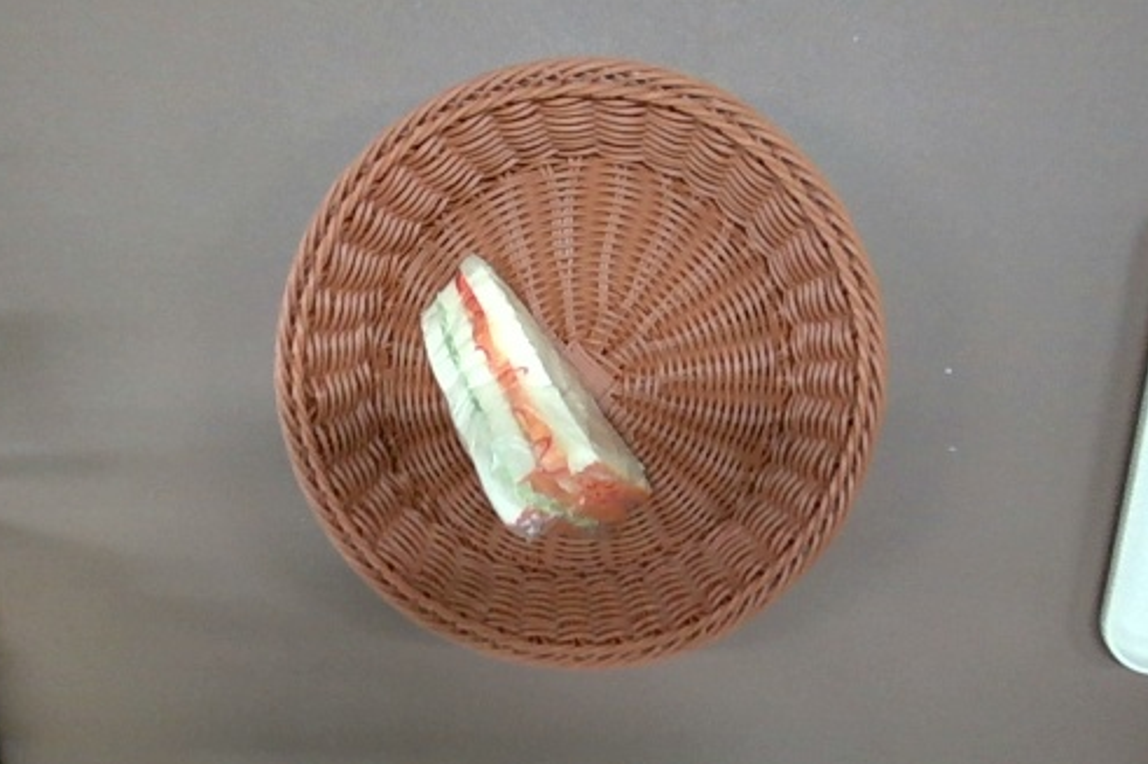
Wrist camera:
[INFO] the basket seen at (662, 230) width: 28.8 cm
